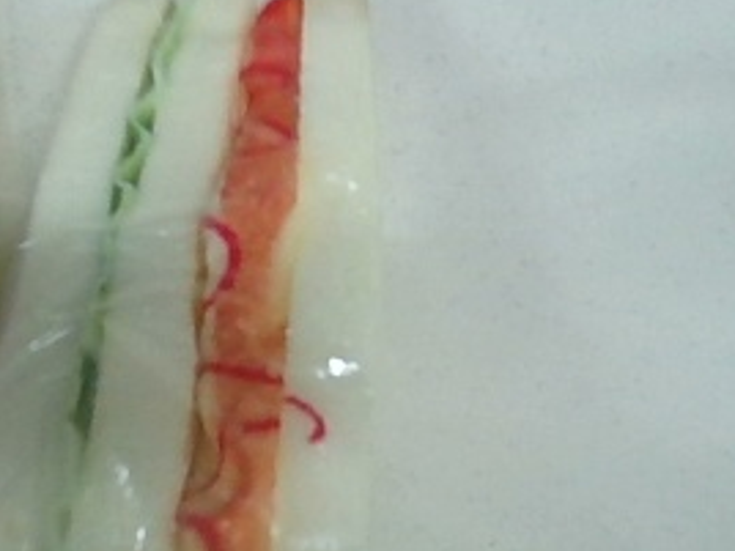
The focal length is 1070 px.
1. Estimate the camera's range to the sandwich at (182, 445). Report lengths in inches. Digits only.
5.0
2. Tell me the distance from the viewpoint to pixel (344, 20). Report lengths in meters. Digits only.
0.180
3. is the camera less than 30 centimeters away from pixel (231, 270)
Yes
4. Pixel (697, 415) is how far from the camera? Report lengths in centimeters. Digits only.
21.9
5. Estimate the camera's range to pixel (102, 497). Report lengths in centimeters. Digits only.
12.2
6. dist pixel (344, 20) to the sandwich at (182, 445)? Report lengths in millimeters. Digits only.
86
